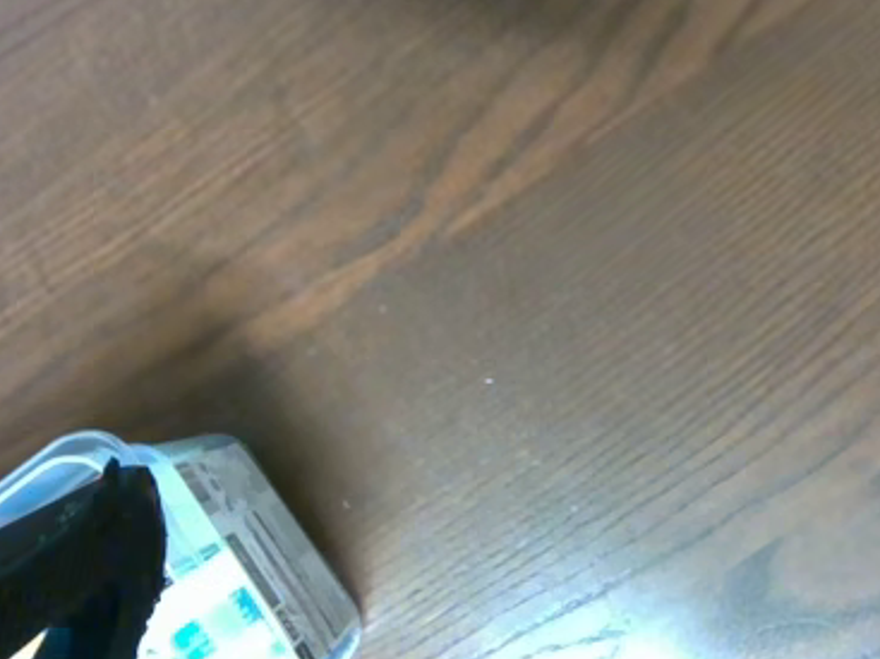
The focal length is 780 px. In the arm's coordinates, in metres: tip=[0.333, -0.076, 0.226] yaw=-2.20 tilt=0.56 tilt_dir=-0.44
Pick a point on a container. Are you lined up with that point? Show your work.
Container: at (252, 624)
Spot straight below the gripper: (612, 400)
Error right in the image ≈ -0.125 m
Error up in the image ≈ -0.077 m
Image right, in the arm's axes = (cos(yaw), sin(yaw)) = (cos(-2.20), sin(-2.20)) = (-0.589, -0.808)
Image up, in the arm's axes = (-sin(yaw), cos(yaw)) = (0.808, -0.589)
Move = error right * image right + error up * image up = -0.125 * (-0.589, -0.808) + (-0.077) * (0.808, -0.589) = (0.011, 0.146) m
Goal = tip + move = (0.333, -0.076) + (0.011, 0.146) = (0.344, 0.070) m
Length of the move = sqrt(0.011^2 + 0.146^2) = 0.146 m
Lined up (within 0.02 m)? 0.146 >= 0.02, so no
